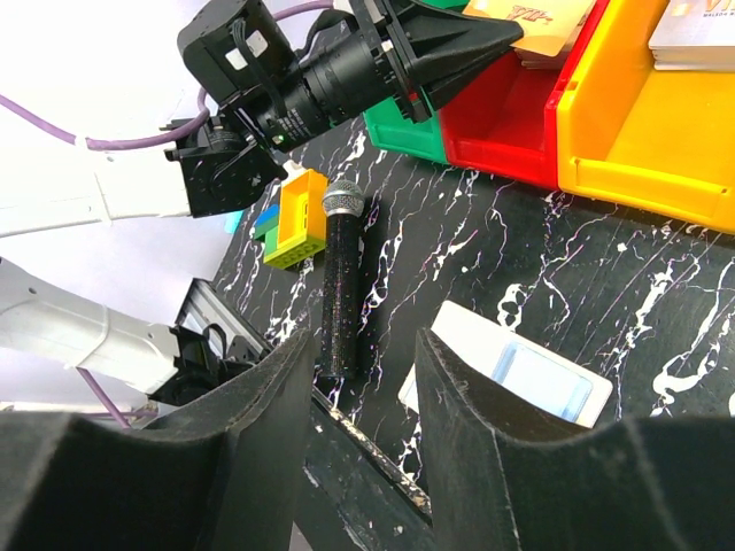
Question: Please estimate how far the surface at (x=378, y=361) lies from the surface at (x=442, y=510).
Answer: 386 millimetres

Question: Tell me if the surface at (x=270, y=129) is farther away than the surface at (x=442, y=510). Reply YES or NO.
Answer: YES

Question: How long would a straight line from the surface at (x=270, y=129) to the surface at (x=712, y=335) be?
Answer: 343 millimetres

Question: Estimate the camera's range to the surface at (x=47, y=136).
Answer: 629 millimetres

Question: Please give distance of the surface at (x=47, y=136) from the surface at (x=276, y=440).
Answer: 735 millimetres

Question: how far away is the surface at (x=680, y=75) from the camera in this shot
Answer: 329 millimetres

